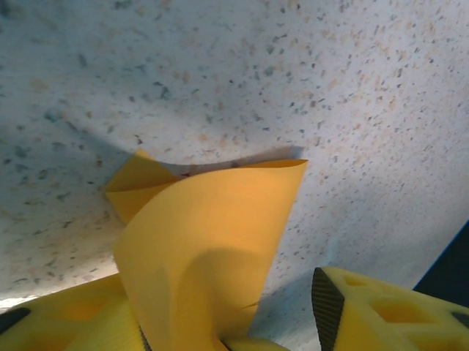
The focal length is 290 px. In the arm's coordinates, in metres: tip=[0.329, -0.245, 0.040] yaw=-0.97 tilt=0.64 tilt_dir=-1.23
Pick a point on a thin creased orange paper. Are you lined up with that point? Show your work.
Thin creased orange paper: pixel (194, 250)
Where the gripper would land if it went straight down: (205, 238)
Error right in the image ≈ -0.006 m
Error up in the image ≈ -0.001 m
Image right, in the arm's axes = (cos(yaw), sin(yaw)) = (cos(-0.97), sin(-0.97)) = (0.565, -0.825)
Image up, in the arm's axes = (-sin(yaw), cos(yaw)) = (0.825, 0.565)
Move = error right × image right + error up × image up = -0.006 × (0.565, -0.825) + (-0.001) × (0.825, 0.565) = (-0.004, 0.004) m
Goal = tip + move = (0.329, -0.245) + (-0.004, 0.004) = (0.325, -0.241) m
Length of the move = √((-0.004)² + 0.004²) = 0.006 m
Lined up (within 0.02 m)? 0.006 < 0.02, so yes
